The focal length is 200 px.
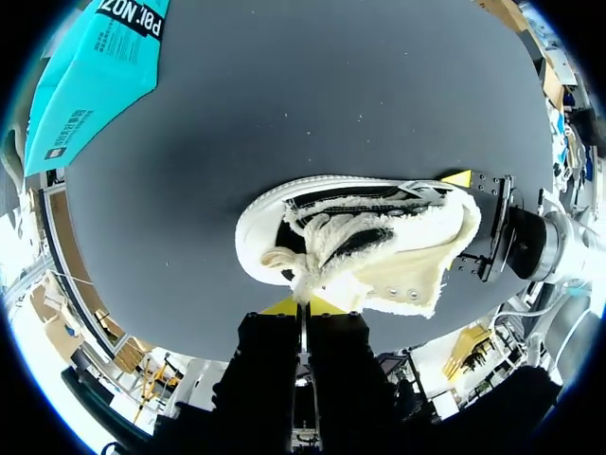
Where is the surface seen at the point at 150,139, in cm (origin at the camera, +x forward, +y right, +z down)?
(18.3, -19.8, -10.6)

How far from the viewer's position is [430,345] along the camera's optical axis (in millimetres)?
1379

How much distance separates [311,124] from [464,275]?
1.018 ft

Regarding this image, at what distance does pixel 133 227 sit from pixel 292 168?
250 millimetres

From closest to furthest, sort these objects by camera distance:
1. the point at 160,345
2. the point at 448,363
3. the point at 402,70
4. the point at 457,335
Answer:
1. the point at 402,70
2. the point at 160,345
3. the point at 457,335
4. the point at 448,363

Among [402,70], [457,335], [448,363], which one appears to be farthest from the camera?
[448,363]

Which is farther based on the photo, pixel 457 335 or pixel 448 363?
pixel 448 363

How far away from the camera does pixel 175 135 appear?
7.21 inches

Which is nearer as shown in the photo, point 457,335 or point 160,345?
point 160,345

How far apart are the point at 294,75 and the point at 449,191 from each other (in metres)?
0.19

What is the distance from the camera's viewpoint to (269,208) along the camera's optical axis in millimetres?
162

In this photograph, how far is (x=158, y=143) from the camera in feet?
0.61

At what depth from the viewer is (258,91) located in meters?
0.17

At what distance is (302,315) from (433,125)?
23.3cm

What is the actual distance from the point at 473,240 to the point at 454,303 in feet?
0.39

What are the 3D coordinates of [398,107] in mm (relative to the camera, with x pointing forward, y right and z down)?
(173, 100, -124)

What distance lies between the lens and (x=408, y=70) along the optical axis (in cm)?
15.7

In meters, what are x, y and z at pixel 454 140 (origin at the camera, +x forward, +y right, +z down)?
(0.180, 0.182, -0.100)

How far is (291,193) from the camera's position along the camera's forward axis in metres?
0.16

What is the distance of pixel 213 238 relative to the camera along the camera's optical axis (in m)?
0.22

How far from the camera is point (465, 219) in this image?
175 mm

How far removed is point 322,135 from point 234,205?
0.12 m

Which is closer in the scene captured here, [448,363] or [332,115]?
[332,115]
